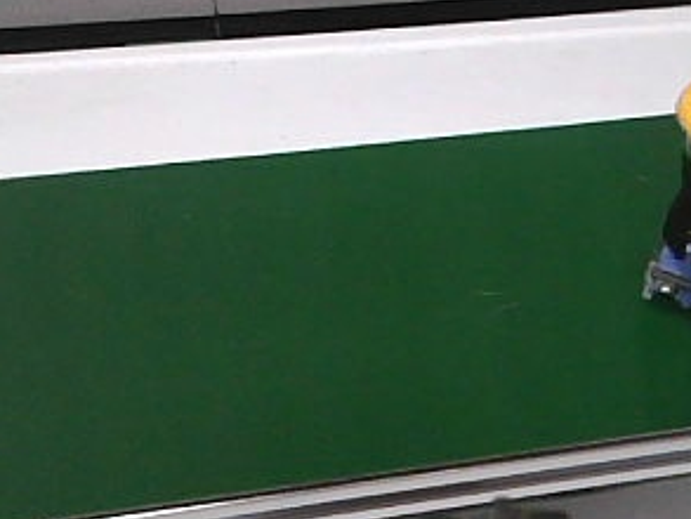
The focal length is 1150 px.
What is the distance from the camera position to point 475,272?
0.387m

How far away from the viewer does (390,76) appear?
583mm

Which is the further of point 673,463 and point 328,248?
point 328,248

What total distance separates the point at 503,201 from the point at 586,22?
23.6 centimetres

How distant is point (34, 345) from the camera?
375mm

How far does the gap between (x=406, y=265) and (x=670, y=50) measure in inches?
10.72

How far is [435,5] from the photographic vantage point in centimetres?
61.4

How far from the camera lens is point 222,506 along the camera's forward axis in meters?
0.330

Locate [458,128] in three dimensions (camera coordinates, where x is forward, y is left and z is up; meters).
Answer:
(0.553, -0.054, 0.062)

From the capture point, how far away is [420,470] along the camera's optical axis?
332mm

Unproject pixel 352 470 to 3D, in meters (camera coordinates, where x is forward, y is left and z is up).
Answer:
(0.333, -0.002, -0.061)

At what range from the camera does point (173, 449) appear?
1.124 feet

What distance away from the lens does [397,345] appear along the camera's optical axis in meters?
0.367

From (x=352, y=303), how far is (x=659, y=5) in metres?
0.332

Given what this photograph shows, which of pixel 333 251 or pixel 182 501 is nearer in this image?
pixel 182 501

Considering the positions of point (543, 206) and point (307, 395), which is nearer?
point (307, 395)

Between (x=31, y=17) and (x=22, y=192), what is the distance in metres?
0.203

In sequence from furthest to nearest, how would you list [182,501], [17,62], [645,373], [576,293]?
1. [17,62]
2. [576,293]
3. [645,373]
4. [182,501]

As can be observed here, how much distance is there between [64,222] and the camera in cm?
41.3

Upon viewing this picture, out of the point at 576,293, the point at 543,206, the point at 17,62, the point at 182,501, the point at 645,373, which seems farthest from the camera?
the point at 17,62

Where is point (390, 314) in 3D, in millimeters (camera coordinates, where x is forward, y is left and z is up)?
(376, -14, -18)

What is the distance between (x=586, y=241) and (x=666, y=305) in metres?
0.039

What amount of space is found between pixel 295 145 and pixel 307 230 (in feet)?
0.489
